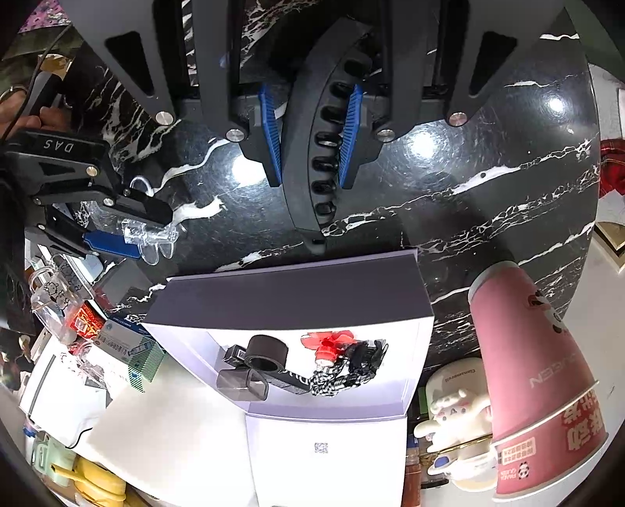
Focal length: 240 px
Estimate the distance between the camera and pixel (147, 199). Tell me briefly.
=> Around 12.6 centimeters.
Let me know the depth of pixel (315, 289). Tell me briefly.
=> Around 15.1 centimeters.
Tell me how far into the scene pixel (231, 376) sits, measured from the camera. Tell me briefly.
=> 22.4 centimeters, roughly.
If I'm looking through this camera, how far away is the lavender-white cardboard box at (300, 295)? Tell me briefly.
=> Around 14.9 centimeters.
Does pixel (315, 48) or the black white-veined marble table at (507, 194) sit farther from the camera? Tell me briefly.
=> Probably the black white-veined marble table at (507, 194).
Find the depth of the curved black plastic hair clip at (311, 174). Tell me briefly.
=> Maybe 11.2 centimeters.
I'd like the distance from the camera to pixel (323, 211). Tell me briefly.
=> 12.7 centimeters from the camera.
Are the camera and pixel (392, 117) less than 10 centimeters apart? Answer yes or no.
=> Yes.
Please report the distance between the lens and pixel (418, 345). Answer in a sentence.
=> I'd estimate 14.6 centimeters.
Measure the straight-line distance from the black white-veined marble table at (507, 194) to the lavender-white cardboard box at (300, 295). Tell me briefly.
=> ~16.0 centimeters
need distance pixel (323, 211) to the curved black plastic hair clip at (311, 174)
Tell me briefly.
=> Around 2.3 centimeters.
